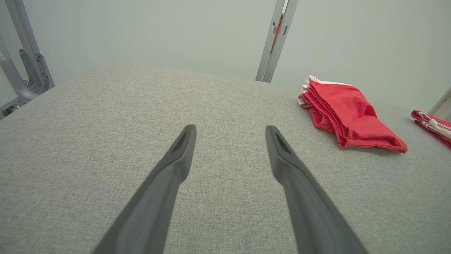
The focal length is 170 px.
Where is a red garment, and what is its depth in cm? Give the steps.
Location: (342, 111)
Edge pixels: (309, 85), (387, 149)
Size in the image = sqrt((387 - 309)^2 + (149 - 85)^2) = 101 px
Real size ≈ 17.3 cm
Depth = focal length * real size / size in the image = 170 * 17.3 / 101 = 29.1 cm
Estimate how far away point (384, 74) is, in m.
0.801
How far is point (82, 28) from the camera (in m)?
0.672
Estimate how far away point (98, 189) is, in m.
0.175
